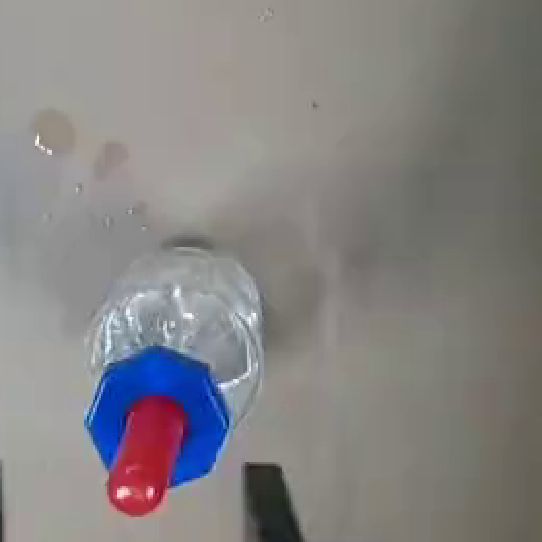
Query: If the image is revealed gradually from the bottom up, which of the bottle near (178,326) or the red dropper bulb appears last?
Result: the bottle
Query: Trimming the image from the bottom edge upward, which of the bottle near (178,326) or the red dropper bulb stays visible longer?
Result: the bottle
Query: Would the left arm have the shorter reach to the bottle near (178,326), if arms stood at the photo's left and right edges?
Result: yes
